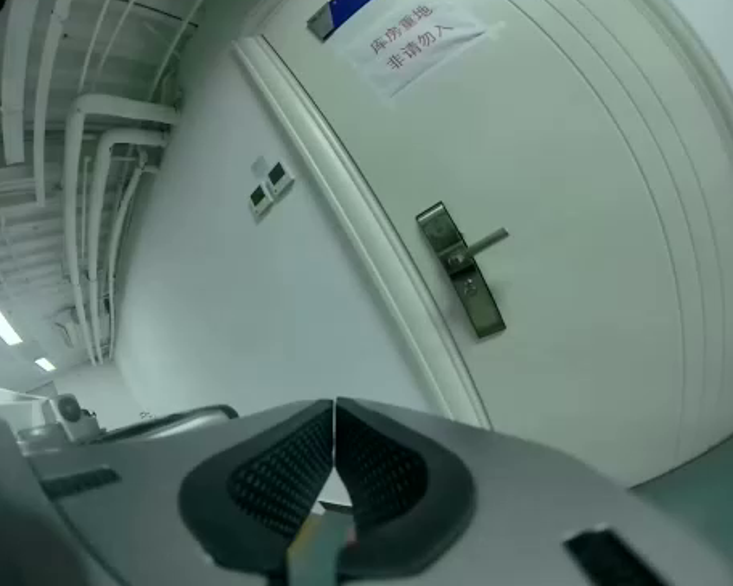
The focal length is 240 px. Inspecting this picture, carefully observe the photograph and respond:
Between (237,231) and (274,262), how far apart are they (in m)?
0.22

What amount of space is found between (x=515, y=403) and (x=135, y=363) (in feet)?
12.52

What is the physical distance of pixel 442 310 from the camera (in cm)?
60.4

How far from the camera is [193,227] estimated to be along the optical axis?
949mm

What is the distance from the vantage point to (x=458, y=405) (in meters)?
0.64

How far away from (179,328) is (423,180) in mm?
1598

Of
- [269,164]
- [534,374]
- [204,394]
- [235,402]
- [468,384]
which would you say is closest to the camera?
[534,374]

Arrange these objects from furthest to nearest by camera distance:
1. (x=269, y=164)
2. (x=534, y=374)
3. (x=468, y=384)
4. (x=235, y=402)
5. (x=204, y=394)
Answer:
(x=204, y=394)
(x=235, y=402)
(x=269, y=164)
(x=468, y=384)
(x=534, y=374)

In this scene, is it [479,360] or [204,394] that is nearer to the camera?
[479,360]

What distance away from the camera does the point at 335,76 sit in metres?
0.52

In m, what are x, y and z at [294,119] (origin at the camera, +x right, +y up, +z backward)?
(-0.199, 0.509, -0.591)

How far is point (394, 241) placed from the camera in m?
0.60

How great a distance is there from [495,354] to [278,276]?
27.37 inches

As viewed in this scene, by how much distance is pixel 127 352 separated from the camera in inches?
94.64

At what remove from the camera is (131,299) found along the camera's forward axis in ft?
5.60

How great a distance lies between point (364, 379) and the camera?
76.4cm

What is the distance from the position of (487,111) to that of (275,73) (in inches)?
25.70

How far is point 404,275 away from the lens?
24.16 inches

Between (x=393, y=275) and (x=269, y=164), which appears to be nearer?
(x=393, y=275)

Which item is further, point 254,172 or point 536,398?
point 254,172

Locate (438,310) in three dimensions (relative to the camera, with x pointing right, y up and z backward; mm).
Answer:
(181, -45, -610)

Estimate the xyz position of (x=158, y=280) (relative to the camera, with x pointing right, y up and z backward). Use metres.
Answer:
(-1.373, 0.071, -1.269)

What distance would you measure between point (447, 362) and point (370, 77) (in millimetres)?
768
